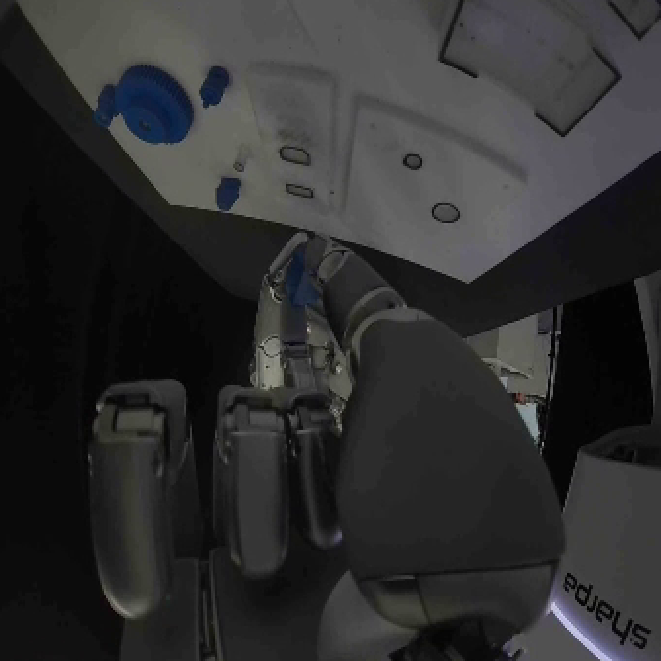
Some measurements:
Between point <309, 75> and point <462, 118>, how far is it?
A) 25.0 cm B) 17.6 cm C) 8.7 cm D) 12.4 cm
C)
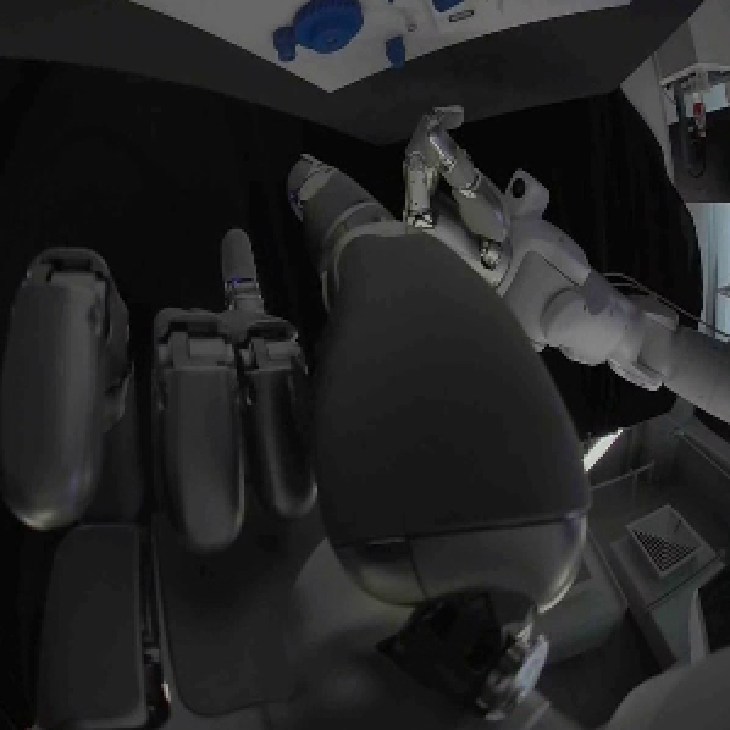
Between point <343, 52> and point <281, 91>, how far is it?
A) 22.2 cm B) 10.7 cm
B)
